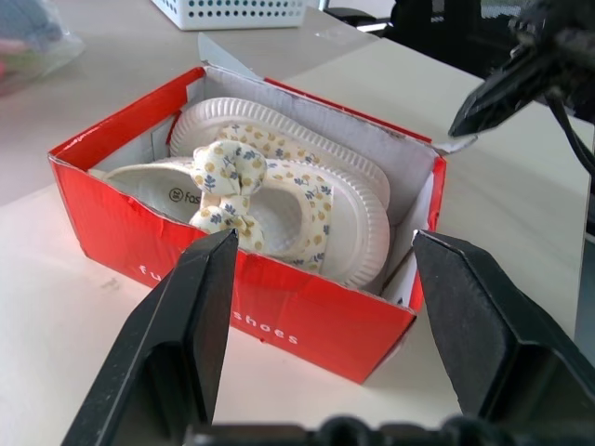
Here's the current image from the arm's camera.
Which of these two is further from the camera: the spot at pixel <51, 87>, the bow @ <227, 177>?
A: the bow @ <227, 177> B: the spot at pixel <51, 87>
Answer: B: the spot at pixel <51, 87>
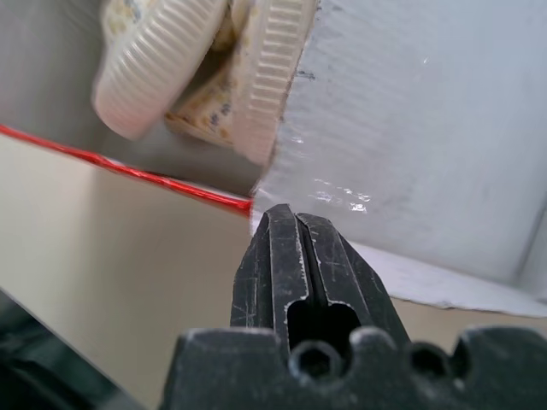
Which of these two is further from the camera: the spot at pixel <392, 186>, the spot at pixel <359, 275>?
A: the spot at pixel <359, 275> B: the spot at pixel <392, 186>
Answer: B: the spot at pixel <392, 186>
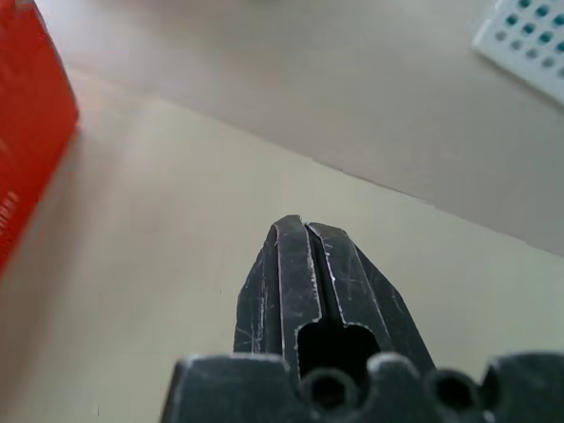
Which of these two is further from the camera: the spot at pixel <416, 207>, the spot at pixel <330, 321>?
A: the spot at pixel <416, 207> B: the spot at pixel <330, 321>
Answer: A: the spot at pixel <416, 207>
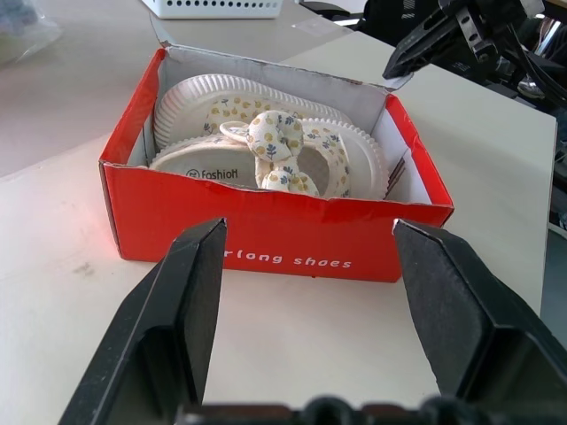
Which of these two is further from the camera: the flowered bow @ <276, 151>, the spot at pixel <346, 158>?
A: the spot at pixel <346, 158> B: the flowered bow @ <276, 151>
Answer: A: the spot at pixel <346, 158>
